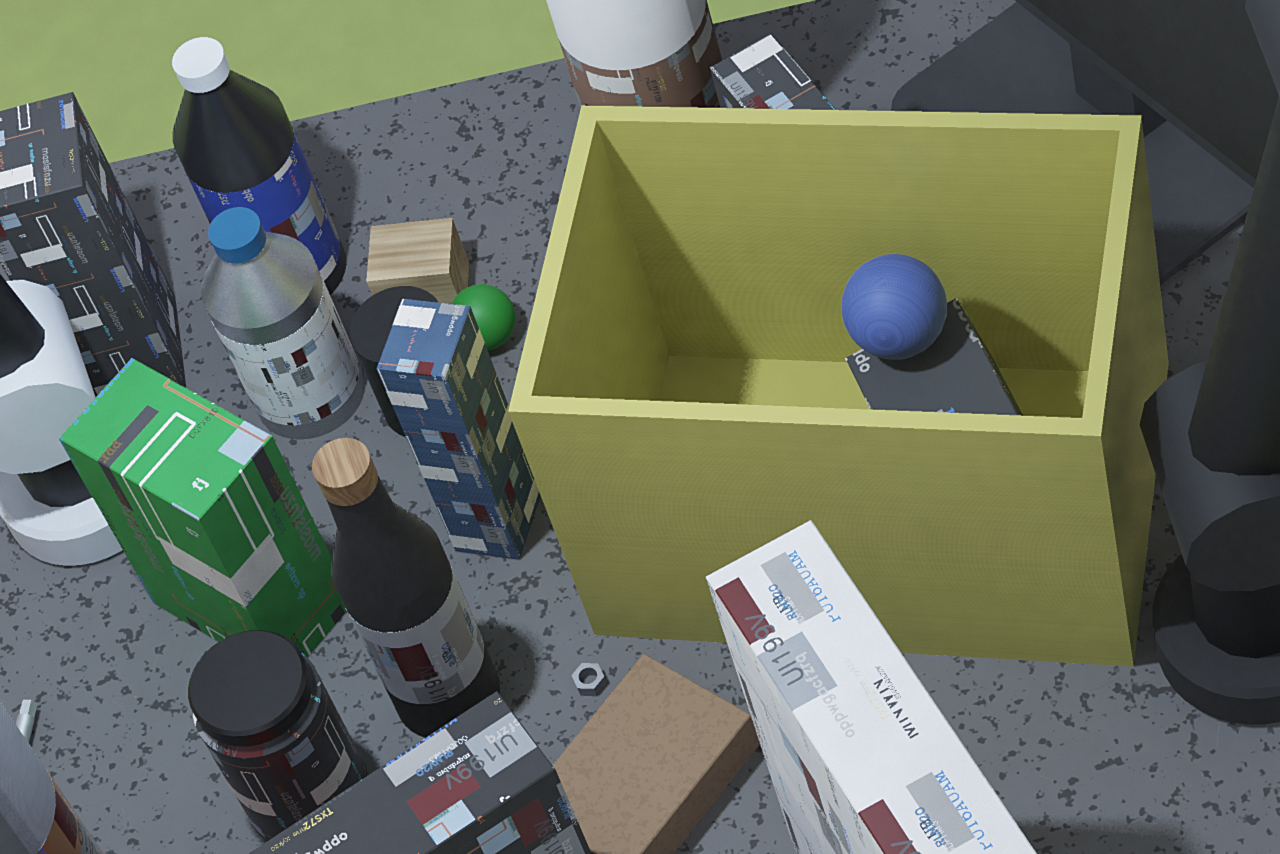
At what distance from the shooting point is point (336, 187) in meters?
2.140

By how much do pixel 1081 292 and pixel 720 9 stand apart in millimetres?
1459

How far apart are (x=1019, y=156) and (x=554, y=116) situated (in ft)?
1.399

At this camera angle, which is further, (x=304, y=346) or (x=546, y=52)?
(x=546, y=52)

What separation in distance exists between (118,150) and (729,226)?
1.561m

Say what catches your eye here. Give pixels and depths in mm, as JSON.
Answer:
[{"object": "ball", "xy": [894, 306], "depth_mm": 1816}]

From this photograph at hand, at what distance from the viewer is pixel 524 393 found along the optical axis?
174.3 centimetres

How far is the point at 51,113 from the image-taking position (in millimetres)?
1948

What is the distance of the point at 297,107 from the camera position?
3.333 m

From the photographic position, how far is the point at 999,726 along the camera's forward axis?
183.4 centimetres

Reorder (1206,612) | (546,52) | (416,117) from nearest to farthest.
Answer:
(1206,612), (416,117), (546,52)

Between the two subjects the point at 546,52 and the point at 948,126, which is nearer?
the point at 948,126

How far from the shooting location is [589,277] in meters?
1.838

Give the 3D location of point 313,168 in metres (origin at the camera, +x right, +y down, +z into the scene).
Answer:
(-0.205, -0.162, 2.153)

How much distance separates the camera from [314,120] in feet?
7.138

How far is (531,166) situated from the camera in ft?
6.954

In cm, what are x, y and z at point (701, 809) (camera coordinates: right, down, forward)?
(3.3, 20.4, 183.1)

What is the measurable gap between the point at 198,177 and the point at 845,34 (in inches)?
16.57
